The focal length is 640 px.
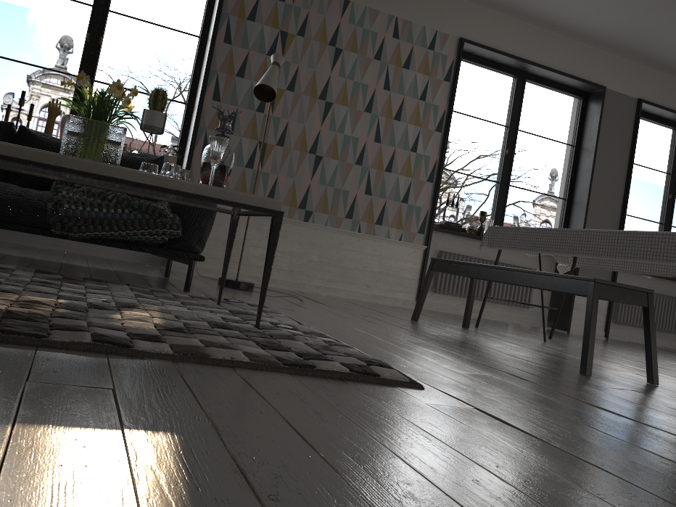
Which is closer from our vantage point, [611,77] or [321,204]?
[321,204]

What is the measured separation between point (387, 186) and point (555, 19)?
2372mm

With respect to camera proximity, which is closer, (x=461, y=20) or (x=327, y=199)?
(x=327, y=199)

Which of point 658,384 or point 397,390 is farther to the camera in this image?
point 658,384

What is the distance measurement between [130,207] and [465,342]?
6.43 feet

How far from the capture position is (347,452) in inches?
44.7

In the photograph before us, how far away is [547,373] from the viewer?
2868 mm

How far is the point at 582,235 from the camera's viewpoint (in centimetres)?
402

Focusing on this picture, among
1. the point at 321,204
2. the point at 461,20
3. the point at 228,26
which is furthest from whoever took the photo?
the point at 461,20

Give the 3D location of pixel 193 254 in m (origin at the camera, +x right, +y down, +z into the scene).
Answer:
(-0.81, 0.00, 3.57)

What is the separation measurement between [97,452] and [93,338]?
75cm

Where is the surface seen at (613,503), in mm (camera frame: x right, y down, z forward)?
(468, 424, 1134)

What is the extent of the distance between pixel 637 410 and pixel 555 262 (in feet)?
16.2

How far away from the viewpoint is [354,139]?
18.7ft

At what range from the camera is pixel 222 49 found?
5.21 metres

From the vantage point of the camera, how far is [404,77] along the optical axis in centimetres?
586

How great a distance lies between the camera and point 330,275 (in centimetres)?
569

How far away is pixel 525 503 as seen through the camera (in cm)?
104

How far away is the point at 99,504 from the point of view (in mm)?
755

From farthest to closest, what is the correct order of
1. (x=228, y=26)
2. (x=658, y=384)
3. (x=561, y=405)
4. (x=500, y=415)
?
(x=228, y=26) → (x=658, y=384) → (x=561, y=405) → (x=500, y=415)

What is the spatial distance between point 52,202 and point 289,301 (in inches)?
64.0

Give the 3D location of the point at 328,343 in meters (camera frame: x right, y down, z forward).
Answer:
(-0.04, 0.32, 2.30)

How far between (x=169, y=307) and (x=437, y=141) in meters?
4.04
